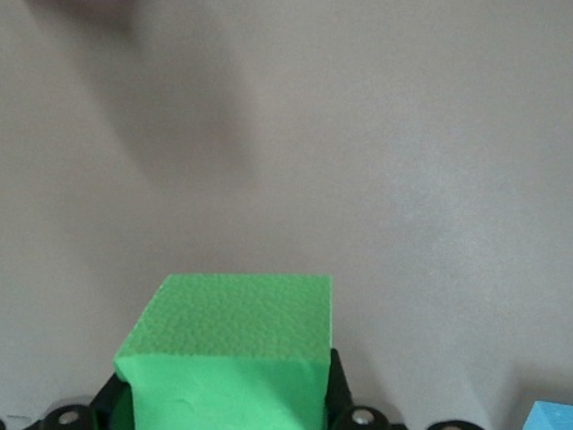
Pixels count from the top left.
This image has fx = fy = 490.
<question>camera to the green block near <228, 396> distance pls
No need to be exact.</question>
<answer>13 centimetres</answer>
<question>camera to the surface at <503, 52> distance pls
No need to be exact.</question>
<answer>27 centimetres</answer>
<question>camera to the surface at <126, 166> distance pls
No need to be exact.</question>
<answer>30 centimetres</answer>
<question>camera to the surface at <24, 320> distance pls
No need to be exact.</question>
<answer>35 centimetres</answer>
